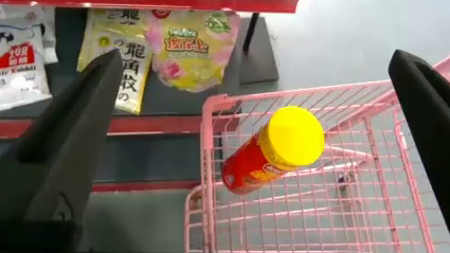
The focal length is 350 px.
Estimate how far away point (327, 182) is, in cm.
113.0
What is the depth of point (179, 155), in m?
1.010
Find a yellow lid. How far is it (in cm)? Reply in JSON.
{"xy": [295, 133], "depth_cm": 37.8}
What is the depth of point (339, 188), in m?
1.122
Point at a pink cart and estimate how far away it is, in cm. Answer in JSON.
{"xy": [347, 206], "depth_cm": 112.1}
